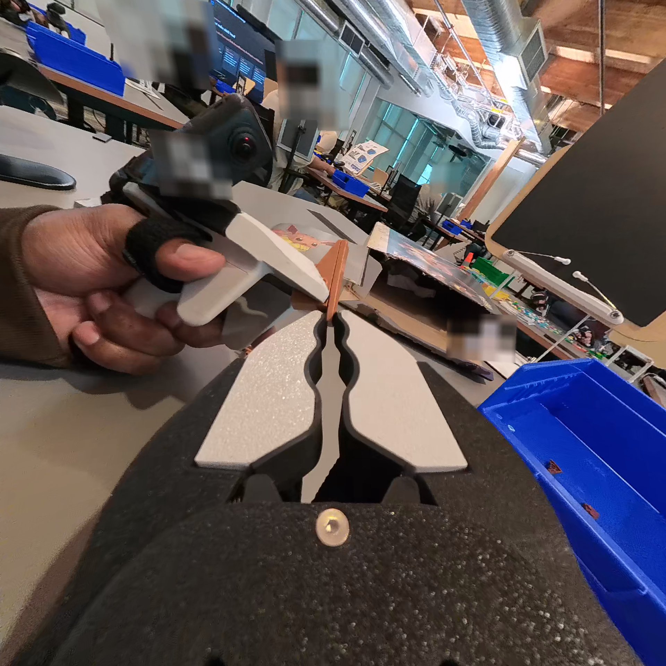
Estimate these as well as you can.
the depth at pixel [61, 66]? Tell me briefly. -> 113.4 centimetres from the camera.
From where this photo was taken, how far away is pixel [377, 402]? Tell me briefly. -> Roughly 8.0 centimetres from the viewpoint.
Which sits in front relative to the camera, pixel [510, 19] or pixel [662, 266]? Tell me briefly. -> It looks like pixel [662, 266] is nearer.
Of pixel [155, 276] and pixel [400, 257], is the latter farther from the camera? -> yep
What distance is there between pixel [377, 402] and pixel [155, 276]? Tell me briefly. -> Straight line: 11.7 centimetres.
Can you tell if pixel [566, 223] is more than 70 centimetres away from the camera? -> nope
